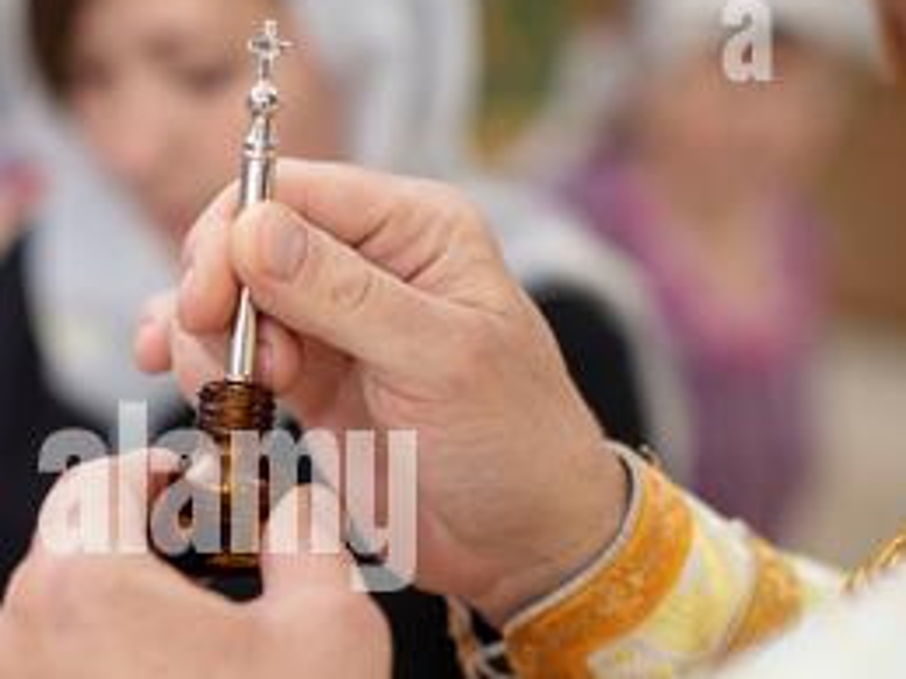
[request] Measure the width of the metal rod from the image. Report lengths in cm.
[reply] Close to 0.7cm.
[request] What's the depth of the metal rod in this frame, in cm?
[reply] Somewhere near 63.6cm.
